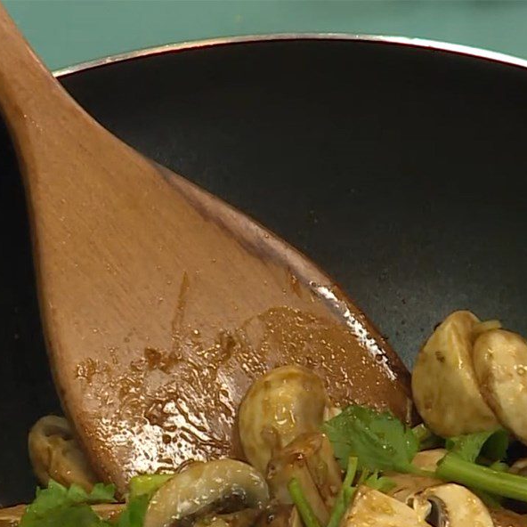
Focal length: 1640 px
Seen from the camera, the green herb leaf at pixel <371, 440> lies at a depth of 39.7 cm.
